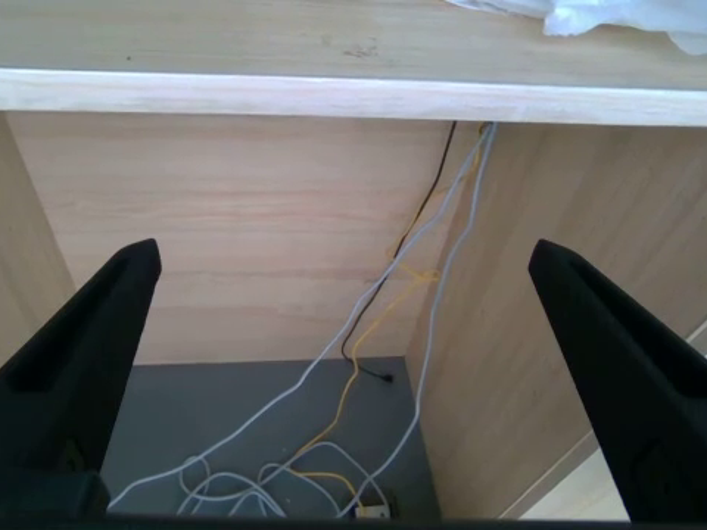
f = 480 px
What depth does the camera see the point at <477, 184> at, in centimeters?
roughly 79.6 cm
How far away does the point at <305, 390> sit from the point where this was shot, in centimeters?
roughly 109.1 cm
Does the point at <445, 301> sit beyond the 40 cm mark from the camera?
yes
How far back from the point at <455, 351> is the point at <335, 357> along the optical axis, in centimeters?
roughly 24.4 cm
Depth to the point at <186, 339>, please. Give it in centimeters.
roughly 103.3 cm
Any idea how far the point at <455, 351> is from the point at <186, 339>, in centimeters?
roughly 57.1 cm
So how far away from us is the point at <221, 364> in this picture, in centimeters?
roughly 110.8 cm
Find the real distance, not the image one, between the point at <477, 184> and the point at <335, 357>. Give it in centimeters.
roughly 55.5 cm
